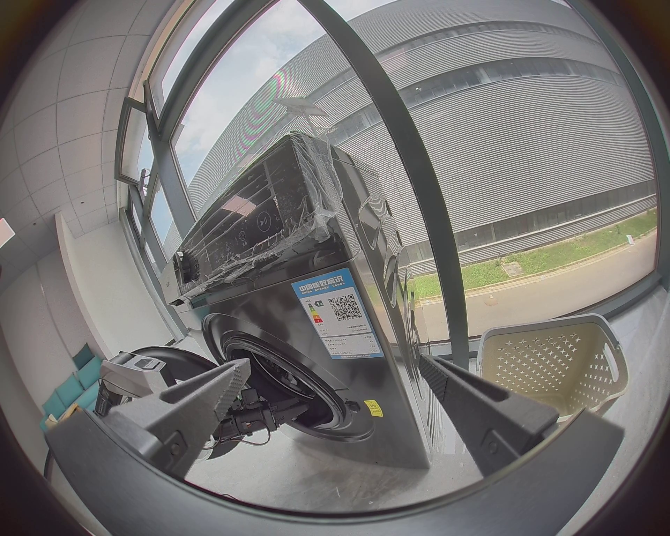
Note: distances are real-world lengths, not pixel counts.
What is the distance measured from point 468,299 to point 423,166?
551 millimetres

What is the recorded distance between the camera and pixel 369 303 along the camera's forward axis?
0.552 ft

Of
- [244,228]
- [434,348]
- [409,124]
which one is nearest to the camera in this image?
[244,228]

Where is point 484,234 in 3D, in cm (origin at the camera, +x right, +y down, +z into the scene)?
(53.7, -11.9, 53.0)

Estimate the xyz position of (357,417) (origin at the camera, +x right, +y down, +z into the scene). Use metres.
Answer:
(0.044, 0.281, 0.280)

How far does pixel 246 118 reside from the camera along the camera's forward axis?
70.9 cm

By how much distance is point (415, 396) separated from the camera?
22.8 centimetres

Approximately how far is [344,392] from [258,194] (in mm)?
298

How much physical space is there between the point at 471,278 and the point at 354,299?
700 millimetres

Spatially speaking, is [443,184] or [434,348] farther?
[434,348]

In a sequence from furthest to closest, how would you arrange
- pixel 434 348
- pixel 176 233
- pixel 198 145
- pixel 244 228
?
pixel 176 233, pixel 198 145, pixel 434 348, pixel 244 228

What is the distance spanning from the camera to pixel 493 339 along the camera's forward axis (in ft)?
1.24

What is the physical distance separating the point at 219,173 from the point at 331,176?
116.0 cm

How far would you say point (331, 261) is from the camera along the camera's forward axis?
0.524ft

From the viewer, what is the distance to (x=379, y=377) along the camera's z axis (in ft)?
0.66

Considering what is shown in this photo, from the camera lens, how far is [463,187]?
1.606ft

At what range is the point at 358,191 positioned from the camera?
0.22 metres

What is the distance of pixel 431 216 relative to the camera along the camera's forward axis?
452 millimetres

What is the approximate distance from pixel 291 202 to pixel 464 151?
616 millimetres

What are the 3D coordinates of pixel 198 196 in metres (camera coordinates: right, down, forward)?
(-0.998, -0.523, 1.091)

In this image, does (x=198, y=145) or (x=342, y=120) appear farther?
(x=198, y=145)

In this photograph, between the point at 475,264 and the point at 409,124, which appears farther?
the point at 475,264

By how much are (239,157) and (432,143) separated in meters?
0.93
